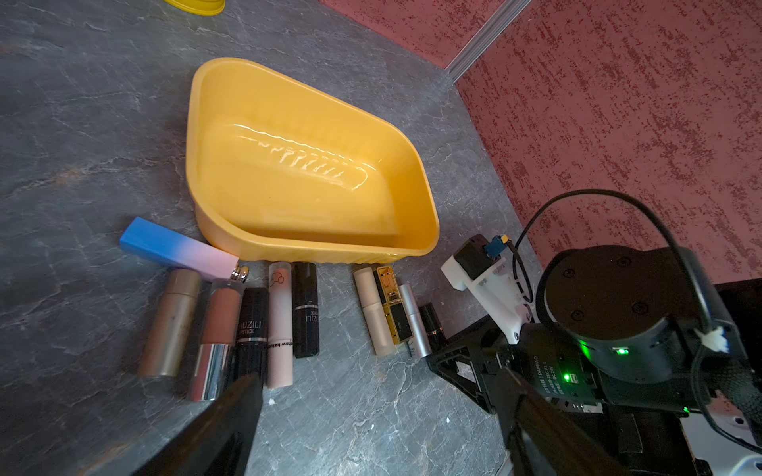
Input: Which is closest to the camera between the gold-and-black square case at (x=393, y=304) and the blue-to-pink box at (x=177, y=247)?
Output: blue-to-pink box
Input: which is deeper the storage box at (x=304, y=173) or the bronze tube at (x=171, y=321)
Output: storage box
